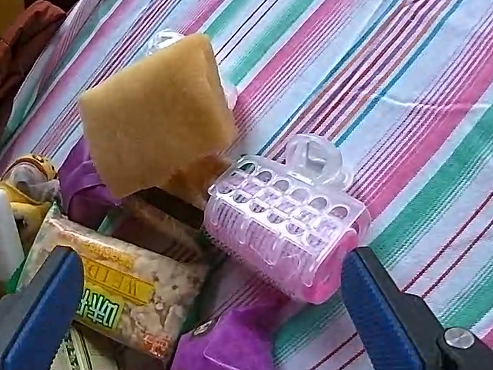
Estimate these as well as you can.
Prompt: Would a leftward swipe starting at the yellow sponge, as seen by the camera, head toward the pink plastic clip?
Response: no

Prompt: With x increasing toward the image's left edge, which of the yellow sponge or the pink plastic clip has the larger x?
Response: the yellow sponge

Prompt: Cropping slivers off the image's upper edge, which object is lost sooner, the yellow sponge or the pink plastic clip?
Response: the yellow sponge

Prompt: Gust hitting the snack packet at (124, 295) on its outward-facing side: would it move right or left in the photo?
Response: right

